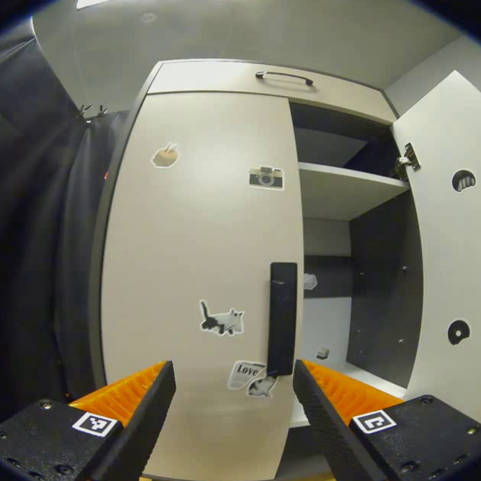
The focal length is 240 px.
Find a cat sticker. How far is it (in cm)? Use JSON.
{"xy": [222, 319], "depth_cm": 27.0}
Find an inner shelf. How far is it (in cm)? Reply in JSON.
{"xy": [347, 187], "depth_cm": 39.4}
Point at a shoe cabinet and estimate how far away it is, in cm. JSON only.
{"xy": [202, 77], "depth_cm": 33.3}
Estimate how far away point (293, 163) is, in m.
0.31
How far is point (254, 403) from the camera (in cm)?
26.0
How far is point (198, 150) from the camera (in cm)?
30.1
